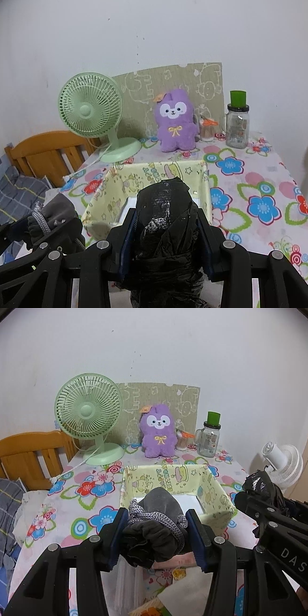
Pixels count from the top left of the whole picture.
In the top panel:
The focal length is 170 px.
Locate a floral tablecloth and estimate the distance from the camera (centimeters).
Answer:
(260,202), 29.6 centimeters

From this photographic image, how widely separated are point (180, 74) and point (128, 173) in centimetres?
42.4

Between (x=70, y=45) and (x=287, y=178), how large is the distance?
3.090ft

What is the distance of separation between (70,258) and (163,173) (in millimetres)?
274

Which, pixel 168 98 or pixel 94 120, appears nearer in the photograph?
pixel 94 120

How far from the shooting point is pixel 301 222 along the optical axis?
0.214 m

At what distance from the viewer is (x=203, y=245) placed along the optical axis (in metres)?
0.077

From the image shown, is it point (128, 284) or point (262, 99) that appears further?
point (262, 99)

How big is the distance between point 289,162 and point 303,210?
1.641 ft

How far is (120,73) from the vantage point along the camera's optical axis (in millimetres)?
596

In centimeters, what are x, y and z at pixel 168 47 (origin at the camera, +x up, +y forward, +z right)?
(39.1, 51.3, 4.5)

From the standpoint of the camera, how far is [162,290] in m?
0.070

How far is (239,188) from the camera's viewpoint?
34.8cm

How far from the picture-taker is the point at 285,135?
55.4cm

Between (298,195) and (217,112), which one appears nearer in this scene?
(298,195)

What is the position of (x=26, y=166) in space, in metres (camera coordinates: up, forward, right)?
(-0.065, 0.984, -0.980)

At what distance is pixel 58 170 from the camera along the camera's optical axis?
90.8cm

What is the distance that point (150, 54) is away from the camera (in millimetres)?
537
